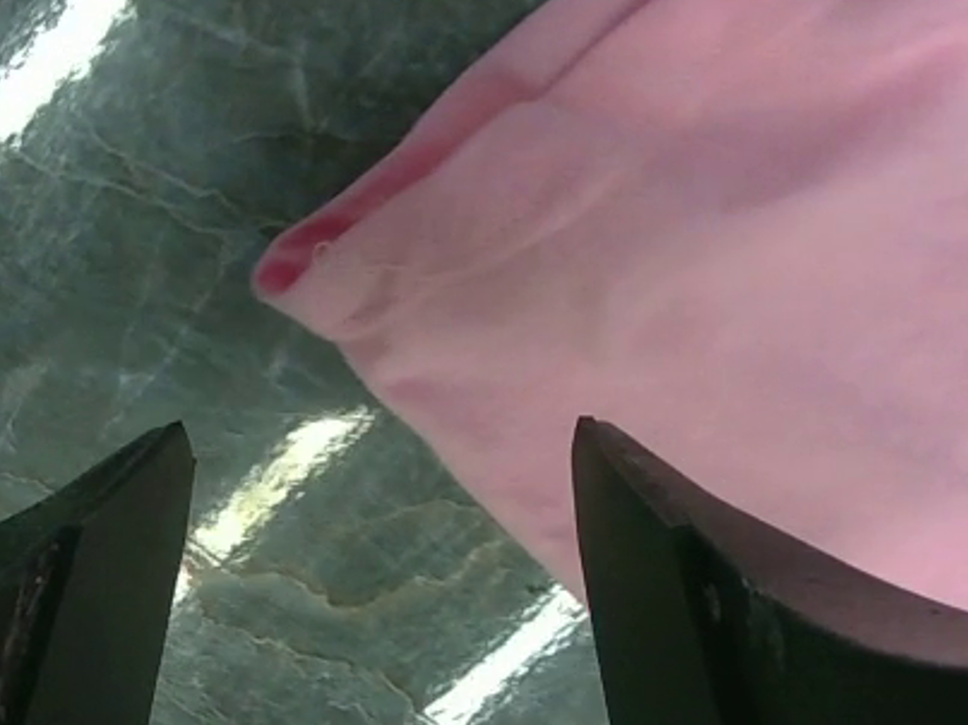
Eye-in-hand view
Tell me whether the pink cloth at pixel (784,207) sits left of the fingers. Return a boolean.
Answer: false
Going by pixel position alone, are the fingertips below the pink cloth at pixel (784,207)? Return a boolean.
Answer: True.
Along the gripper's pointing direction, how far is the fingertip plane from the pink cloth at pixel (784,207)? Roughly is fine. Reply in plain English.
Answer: The pink cloth at pixel (784,207) lies ahead of the gripper tips, along the gripper axis, by 0.05 m.
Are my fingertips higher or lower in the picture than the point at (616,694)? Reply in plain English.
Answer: The fingertips are higher in the picture.
